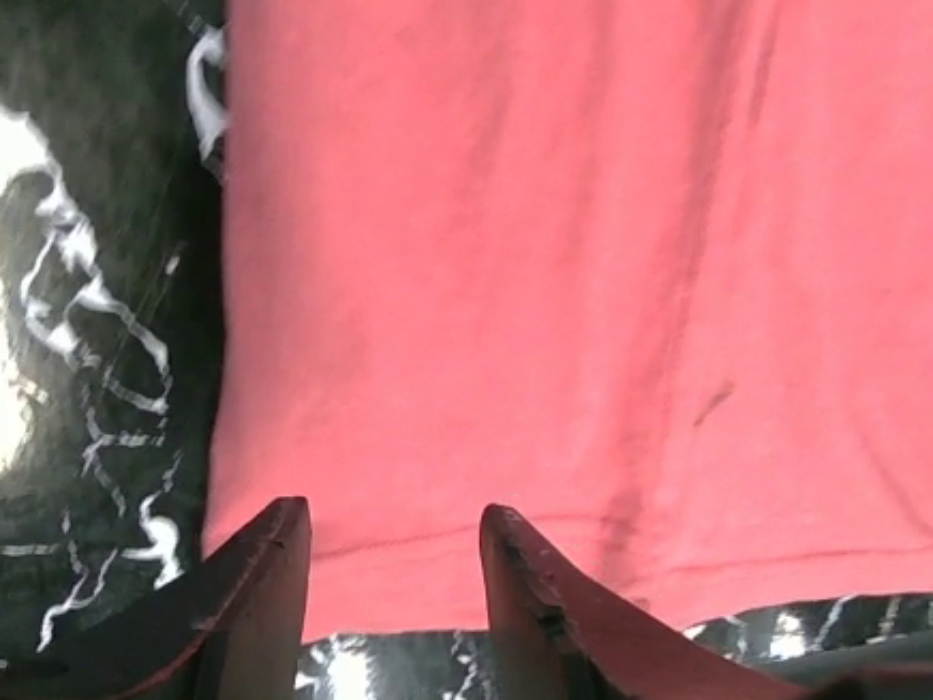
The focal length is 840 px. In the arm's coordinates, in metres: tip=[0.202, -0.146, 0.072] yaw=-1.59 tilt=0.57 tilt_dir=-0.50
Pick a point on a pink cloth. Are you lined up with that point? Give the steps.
Pink cloth: at (655, 217)
Where the gripper would land: (328, 413)
Gap right in the picture ≈ 0.081 m
Gap up in the picture ≈ 0.046 m
Picture right, in the arm's axes = (cos(yaw), sin(yaw)) = (cos(-1.59), sin(-1.59)) = (-0.019, -1.000)
Picture up, in the arm's axes = (-sin(yaw), cos(yaw)) = (1.000, -0.019)
Move = gap right × picture right + gap up × picture up = 0.081 × (-0.019, -1.000) + 0.046 × (1.000, -0.019) = (0.044, -0.082) m
New position = tip + move = (0.202, -0.146) + (0.044, -0.082) = (0.246, -0.228) m
Length of the move = √(0.044² + (-0.082)²) = 0.093 m
Lined up (within 0.02 m)? 0.093 ≥ 0.02, so no
